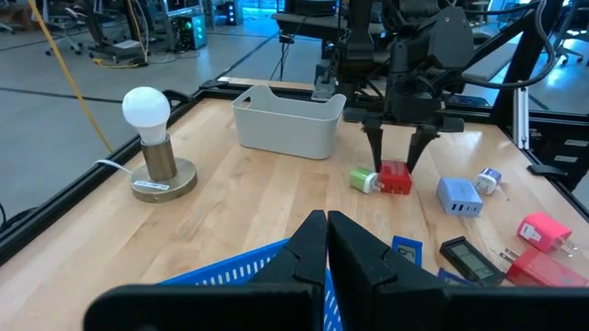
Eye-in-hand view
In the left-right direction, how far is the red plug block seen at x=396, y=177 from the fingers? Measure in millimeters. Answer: right: 141 mm
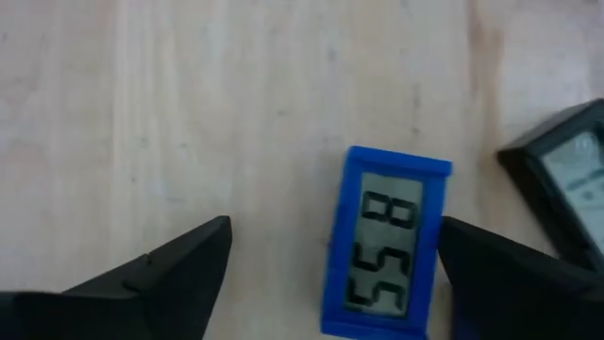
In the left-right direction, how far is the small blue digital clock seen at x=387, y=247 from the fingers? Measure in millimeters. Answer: right: 19 mm
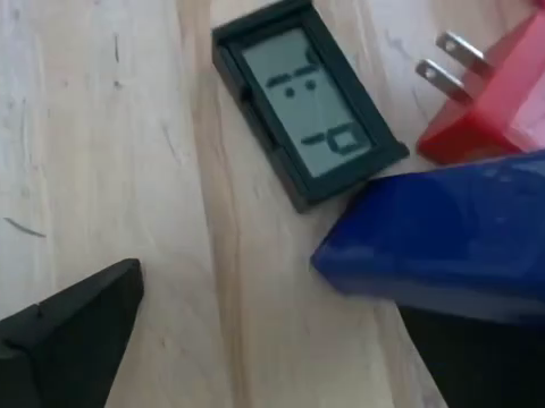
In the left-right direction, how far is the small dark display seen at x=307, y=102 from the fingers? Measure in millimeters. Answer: right: 13 mm
